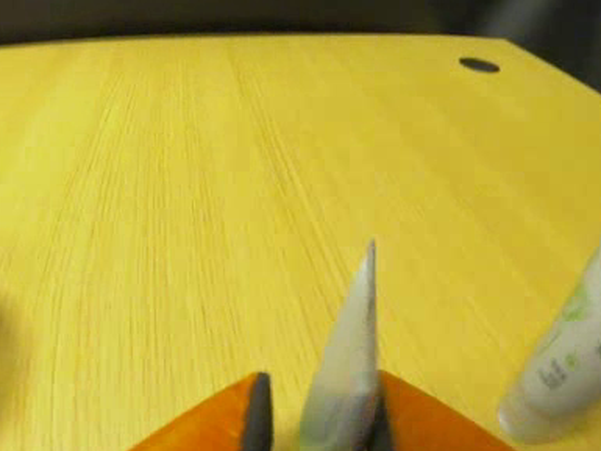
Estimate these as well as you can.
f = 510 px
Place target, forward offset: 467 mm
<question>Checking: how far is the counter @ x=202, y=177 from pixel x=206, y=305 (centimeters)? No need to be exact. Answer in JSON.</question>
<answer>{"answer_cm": 13}</answer>
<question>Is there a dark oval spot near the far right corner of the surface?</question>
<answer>Yes, there is a dark oval spot near that corner.</answer>
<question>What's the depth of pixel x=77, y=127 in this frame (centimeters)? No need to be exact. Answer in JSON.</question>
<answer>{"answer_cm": 39}</answer>
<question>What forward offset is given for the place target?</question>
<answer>467 mm</answer>
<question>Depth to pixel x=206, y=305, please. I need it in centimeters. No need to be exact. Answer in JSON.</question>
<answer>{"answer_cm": 26}</answer>
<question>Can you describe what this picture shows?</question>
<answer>An orange gripper holds a pale, pointed item above a yellowish wood-grain surface, with a white object with green markings at the right edge.</answer>
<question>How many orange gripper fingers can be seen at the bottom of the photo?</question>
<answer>Two</answer>
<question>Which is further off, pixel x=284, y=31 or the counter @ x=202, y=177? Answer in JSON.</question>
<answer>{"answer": "pixel x=284, y=31"}</answer>
